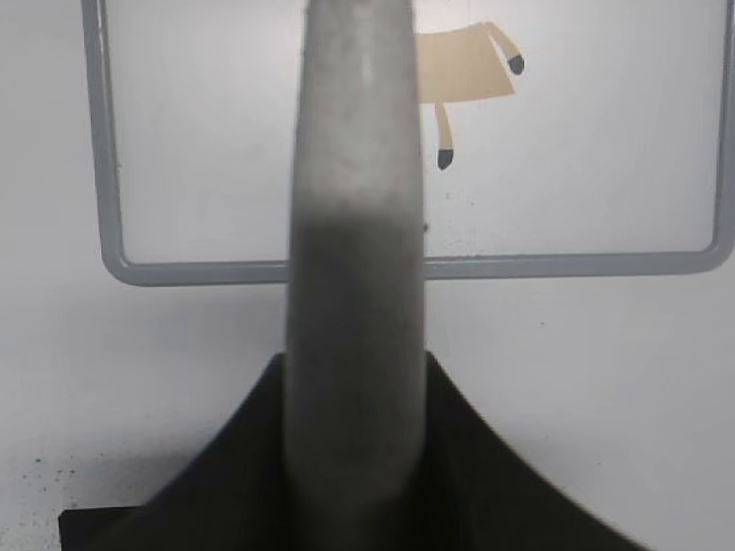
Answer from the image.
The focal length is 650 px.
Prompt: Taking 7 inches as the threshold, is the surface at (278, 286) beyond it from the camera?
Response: Yes

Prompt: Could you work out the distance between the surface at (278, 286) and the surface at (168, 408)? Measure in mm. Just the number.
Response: 63

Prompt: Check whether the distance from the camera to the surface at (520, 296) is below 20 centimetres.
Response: No

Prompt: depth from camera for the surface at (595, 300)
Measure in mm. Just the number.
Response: 243

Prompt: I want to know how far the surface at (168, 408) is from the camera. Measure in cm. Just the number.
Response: 24.7

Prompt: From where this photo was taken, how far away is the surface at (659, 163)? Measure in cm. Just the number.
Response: 23.0

